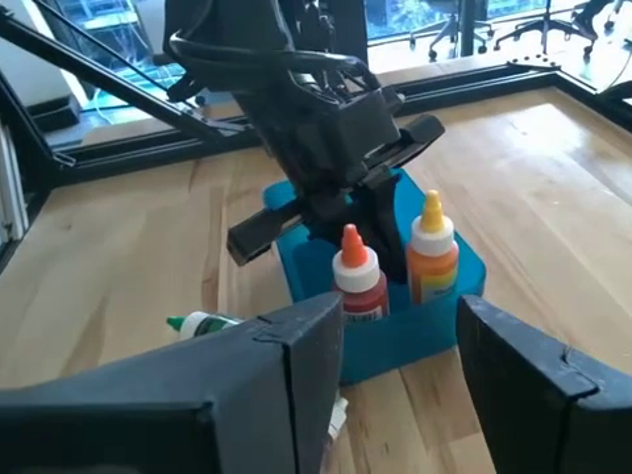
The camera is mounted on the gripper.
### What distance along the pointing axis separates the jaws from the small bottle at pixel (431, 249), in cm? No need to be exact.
15

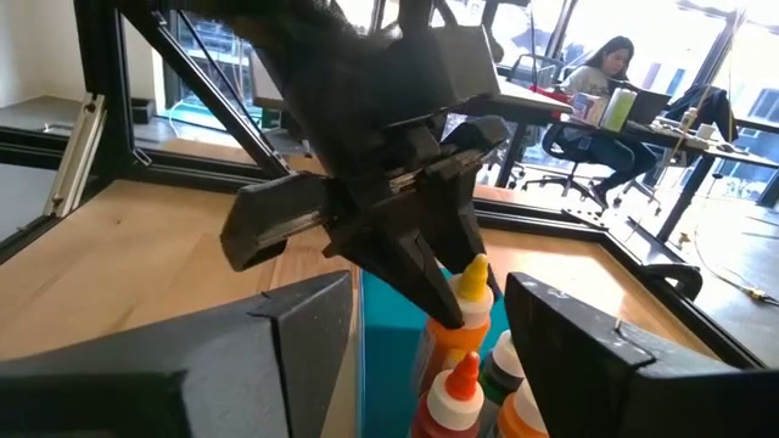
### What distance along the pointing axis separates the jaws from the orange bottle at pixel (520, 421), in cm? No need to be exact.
7

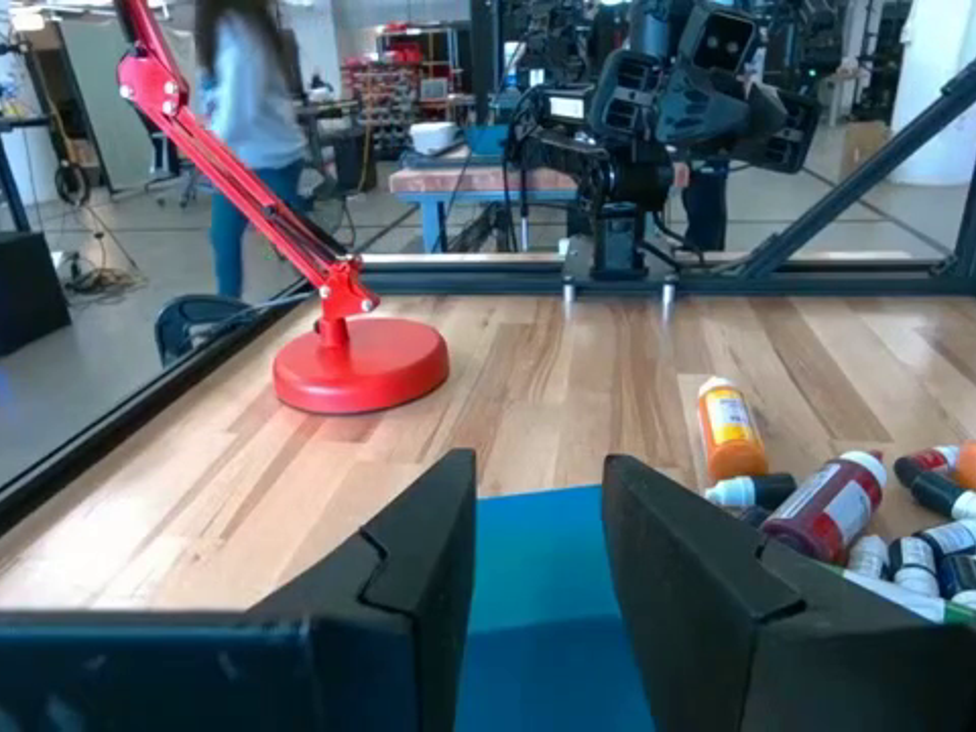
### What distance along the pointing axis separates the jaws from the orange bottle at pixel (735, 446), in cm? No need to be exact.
24

